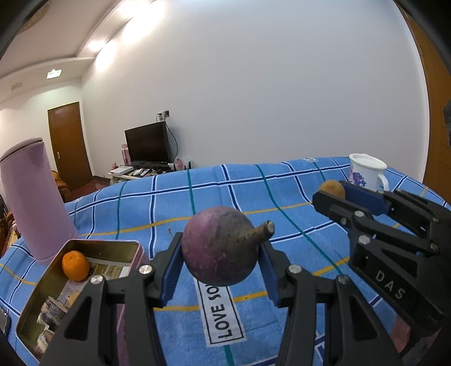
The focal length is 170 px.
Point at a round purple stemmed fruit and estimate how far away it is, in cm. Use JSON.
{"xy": [221, 241], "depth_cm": 8.6}
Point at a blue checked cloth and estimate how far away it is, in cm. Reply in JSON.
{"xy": [144, 209], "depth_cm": 30.4}
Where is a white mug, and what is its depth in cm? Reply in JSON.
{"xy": [367, 169], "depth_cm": 24.9}
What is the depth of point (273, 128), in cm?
121.0
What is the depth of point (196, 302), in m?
0.157
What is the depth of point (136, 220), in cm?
29.0
